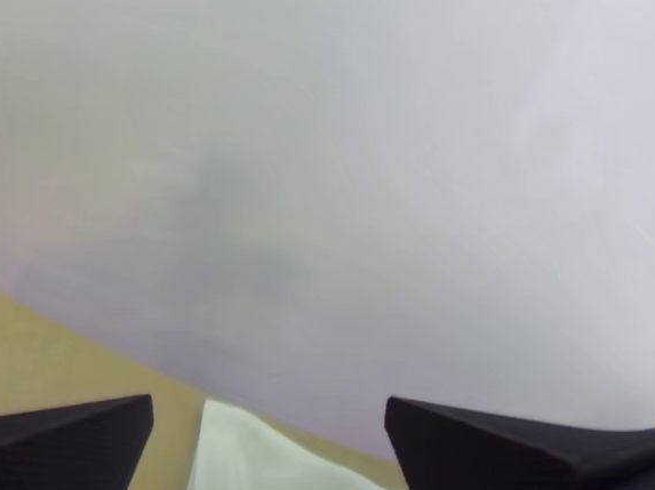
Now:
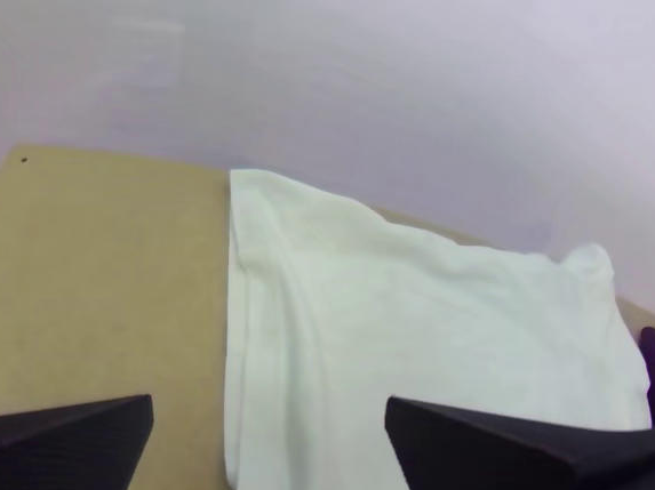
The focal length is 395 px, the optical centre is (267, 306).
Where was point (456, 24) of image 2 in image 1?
[521, 227]
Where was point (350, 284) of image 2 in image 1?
out of view
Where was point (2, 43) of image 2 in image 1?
out of view
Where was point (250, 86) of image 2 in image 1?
[258, 270]
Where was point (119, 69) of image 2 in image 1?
[111, 211]
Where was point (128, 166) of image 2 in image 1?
[88, 355]
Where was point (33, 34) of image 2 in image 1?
[28, 139]
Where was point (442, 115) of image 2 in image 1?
[478, 334]
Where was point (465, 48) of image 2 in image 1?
[524, 258]
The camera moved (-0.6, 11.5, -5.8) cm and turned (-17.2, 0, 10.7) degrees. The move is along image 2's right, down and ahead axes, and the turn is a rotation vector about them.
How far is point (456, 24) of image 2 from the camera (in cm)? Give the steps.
In image 1: (521, 227)
Lens distortion: too large to triangulate
Depth by eye ≈ 31.2 cm
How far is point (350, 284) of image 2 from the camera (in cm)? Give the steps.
In image 1: out of view, so can't triangulate
Depth by eye ≈ 33.5 cm
